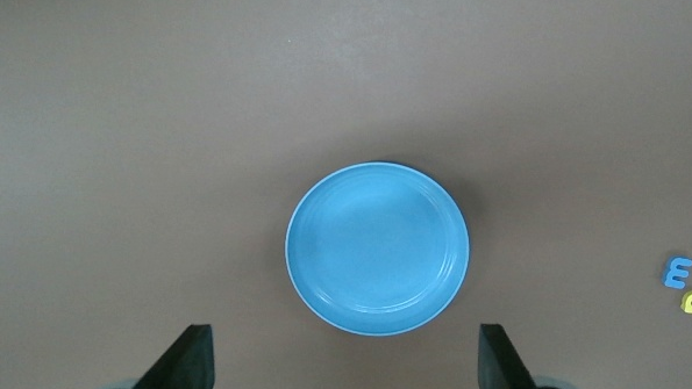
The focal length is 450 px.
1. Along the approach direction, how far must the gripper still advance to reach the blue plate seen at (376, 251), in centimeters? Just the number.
33.6
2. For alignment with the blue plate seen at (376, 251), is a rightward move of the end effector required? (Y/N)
Y
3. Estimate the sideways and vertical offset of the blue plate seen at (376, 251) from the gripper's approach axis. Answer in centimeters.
right by 1.0 and down by 6.5
